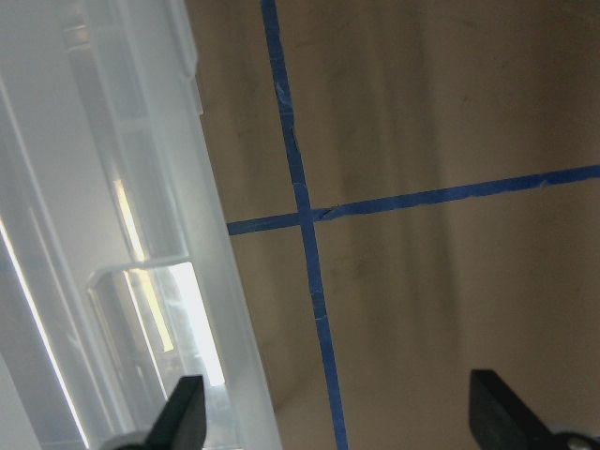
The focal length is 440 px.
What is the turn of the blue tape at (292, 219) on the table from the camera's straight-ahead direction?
about 77 deg
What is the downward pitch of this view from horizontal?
about 75 deg
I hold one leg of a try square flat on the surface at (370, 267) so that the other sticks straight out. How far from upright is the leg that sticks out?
about 0 deg
